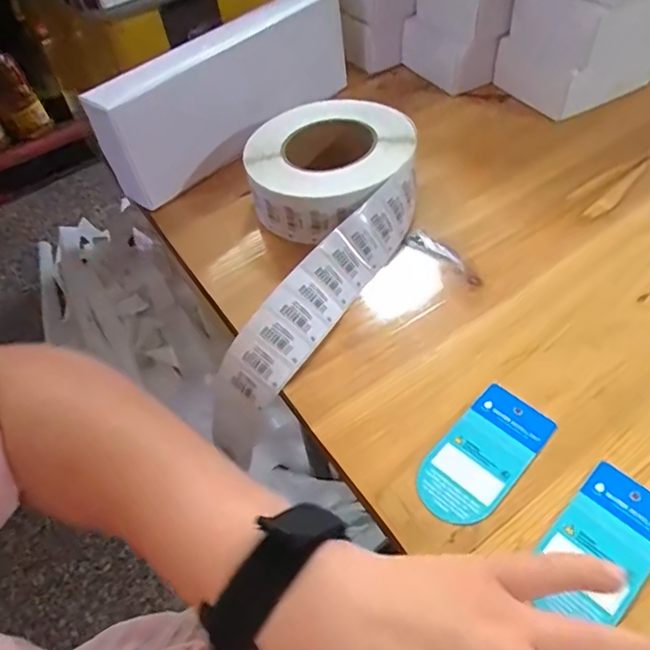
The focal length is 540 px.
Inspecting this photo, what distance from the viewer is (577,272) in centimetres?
40.9

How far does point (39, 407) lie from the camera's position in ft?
0.95

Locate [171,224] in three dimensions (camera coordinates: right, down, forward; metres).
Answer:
(-0.156, -0.102, 0.549)

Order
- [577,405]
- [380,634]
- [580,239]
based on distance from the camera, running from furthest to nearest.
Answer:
[580,239]
[577,405]
[380,634]

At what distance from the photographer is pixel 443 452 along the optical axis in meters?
0.33

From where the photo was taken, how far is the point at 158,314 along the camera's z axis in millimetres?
1324

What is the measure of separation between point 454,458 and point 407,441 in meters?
0.03

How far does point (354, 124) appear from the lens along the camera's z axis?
1.623 feet

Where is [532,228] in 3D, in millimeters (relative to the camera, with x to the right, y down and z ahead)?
(171, -80, 447)

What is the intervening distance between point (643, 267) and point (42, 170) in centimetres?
211.8

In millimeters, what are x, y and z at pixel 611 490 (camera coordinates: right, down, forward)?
(161, 93, 304)

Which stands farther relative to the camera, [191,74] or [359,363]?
[191,74]

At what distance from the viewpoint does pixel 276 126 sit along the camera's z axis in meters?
0.48

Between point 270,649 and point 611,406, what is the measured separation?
9.86 inches

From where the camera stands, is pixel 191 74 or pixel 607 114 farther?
pixel 607 114

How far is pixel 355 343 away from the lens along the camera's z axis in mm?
388

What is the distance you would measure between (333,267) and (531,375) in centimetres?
16.1

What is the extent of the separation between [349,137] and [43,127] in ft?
5.20

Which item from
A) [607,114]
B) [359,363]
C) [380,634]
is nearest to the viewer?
[380,634]

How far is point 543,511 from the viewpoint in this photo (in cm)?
30.0

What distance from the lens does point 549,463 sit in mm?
317

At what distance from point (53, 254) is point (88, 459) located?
1.58m

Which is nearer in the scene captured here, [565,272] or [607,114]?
[565,272]
